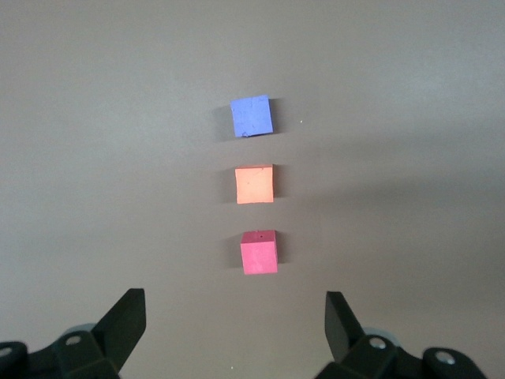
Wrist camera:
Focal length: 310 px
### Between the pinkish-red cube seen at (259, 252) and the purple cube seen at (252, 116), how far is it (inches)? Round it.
9 in

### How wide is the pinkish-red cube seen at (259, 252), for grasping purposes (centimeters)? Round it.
7 cm

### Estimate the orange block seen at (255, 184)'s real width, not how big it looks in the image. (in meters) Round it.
0.06 m

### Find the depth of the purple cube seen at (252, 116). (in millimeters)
489 mm

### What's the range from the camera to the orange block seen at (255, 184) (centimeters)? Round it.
51 cm

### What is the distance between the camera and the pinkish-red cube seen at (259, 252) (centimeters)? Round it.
54 cm

